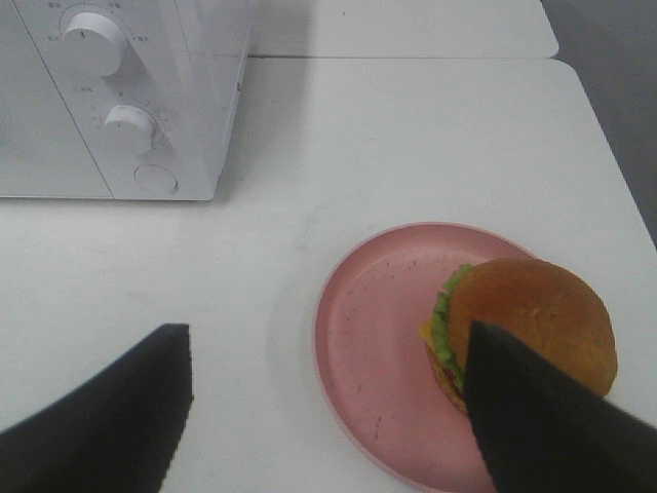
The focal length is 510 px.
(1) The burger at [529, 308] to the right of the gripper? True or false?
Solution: True
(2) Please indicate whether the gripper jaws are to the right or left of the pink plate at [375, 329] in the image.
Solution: left
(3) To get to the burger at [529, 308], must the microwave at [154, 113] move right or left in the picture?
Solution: right
